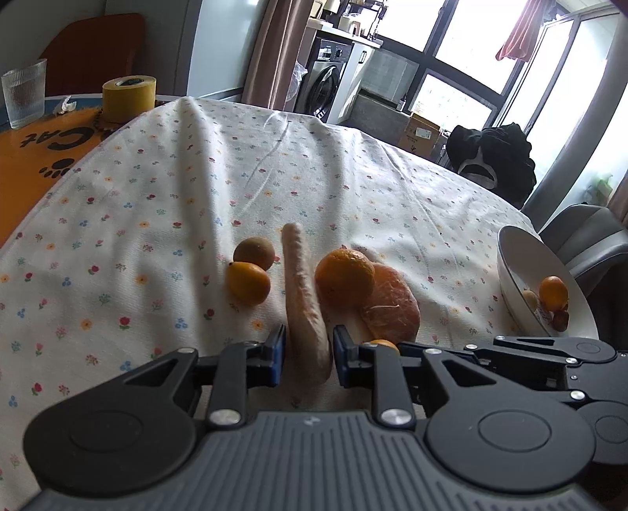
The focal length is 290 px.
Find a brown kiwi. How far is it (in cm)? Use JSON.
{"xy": [258, 250], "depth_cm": 18.0}
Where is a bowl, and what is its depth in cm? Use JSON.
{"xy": [524, 260], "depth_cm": 31.0}
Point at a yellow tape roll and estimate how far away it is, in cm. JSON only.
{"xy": [127, 96], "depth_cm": 27.6}
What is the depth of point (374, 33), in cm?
199.1
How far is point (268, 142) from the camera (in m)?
0.333
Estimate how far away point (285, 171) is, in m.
0.295
